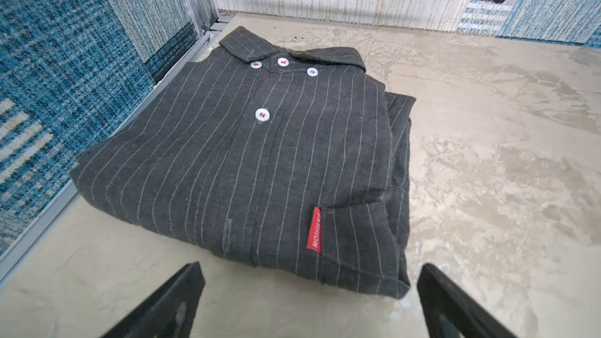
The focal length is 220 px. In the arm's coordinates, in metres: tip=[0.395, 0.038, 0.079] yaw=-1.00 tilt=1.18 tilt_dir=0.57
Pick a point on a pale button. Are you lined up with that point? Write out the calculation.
Pale button: pixel (262, 114)
Where the gripper would land if lowered vertically: (306, 304)
Offset right in the image ≈ -0.036 m
Offset up in the image ≈ 0.117 m
Image right, in the arm's axes = (cos(yaw), sin(yaw)) = (cos(-1.00), sin(-1.00)) = (0.540, -0.841)
Image up, in the arm's axes = (-sin(yaw), cos(yaw)) = (0.841, 0.540)
Move = offset right × image right + offset up × image up = -0.036 × (0.540, -0.841) + 0.117 × (0.841, 0.540) = (0.079, 0.093) m
Goal = tip + move = (0.395, 0.038) + (0.079, 0.093) = (0.474, 0.131) m
Distance to move = √(0.079² + 0.093²) = 0.122 m
Lined up (within 0.02 m)? 0.122 ≥ 0.02, so no
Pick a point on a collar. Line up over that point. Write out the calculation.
Collar: pixel (246, 46)
Where the gripper would land if lowered vertically: (306, 304)
Offset right in the image ≈ -0.065 m
Offset up in the image ≈ 0.219 m
Image right, in the arm's axes = (cos(yaw), sin(yaw)) = (cos(-1.00), sin(-1.00)) = (0.540, -0.841)
Image up, in the arm's axes = (-sin(yaw), cos(yaw)) = (0.841, 0.540)
Move = offset right × image right + offset up × image up = -0.065 × (0.540, -0.841) + 0.219 × (0.841, 0.540) = (0.149, 0.173) m
Goal = tip + move = (0.395, 0.038) + (0.149, 0.173) = (0.544, 0.211) m
Distance to move = √(0.149² + 0.173²) = 0.228 m
Lined up before moving (within 0.02 m)? 0.228 ≥ 0.02, so no
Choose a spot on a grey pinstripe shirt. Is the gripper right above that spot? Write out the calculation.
Grey pinstripe shirt: pixel (222, 180)
Where the gripper would land if lowered vertically: (306, 304)
Offset right in the image ≈ -0.055 m
Offset up in the image ≈ 0.059 m
Image right, in the arm's axes = (cos(yaw), sin(yaw)) = (cos(-1.00), sin(-1.00)) = (0.540, -0.841)
Image up, in the arm's axes = (-sin(yaw), cos(yaw)) = (0.841, 0.540)
Move = offset right × image right + offset up × image up = -0.055 × (0.540, -0.841) + 0.059 × (0.841, 0.540) = (0.020, 0.078) m
Goal = tip + move = (0.395, 0.038) + (0.020, 0.078) = (0.415, 0.116) m
Distance to move = √(0.020² + 0.078²) = 0.081 m
Lined up (within 0.02 m)? 0.081 ≥ 0.02, so no
